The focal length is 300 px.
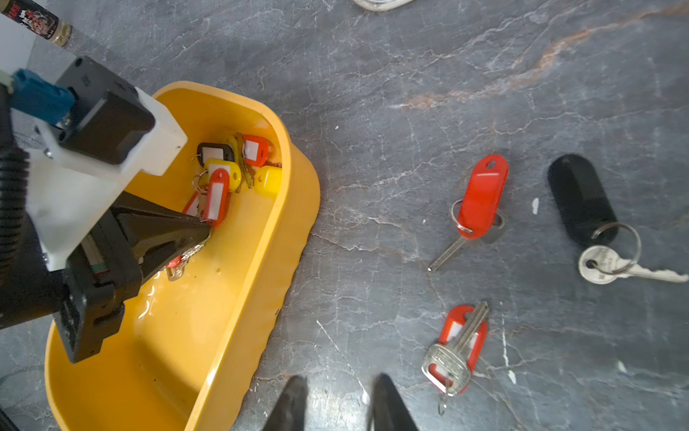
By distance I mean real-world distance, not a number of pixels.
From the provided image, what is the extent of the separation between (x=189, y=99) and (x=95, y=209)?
0.11 meters

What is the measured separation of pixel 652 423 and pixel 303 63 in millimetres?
302

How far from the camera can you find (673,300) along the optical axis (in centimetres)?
14.4

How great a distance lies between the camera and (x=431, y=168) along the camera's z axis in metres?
0.20

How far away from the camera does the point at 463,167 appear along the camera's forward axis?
191mm

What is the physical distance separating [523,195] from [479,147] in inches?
1.50

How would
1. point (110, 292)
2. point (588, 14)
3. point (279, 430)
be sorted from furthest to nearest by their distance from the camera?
point (588, 14)
point (110, 292)
point (279, 430)

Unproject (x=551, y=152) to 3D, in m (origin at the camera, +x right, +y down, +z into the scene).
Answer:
(0.120, -0.034, 0.173)

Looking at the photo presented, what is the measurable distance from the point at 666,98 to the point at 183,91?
0.29 meters

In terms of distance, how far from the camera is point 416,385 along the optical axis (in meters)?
0.18

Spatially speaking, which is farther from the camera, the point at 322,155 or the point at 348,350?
the point at 322,155

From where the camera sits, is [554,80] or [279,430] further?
[554,80]

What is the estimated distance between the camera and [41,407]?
0.32m

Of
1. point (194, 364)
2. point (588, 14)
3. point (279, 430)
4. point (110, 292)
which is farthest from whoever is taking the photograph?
point (194, 364)

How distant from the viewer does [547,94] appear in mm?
179

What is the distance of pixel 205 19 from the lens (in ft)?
1.06

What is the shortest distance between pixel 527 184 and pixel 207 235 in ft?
0.79

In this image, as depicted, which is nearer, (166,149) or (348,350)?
(166,149)

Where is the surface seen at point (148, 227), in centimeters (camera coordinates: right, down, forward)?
(-13.0, 0.7, 19.4)

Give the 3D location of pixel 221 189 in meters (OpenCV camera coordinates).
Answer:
(-0.105, -0.021, 0.249)

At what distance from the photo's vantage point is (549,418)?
15.4 cm

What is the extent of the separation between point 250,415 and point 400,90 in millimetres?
251

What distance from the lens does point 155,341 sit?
26.2 cm
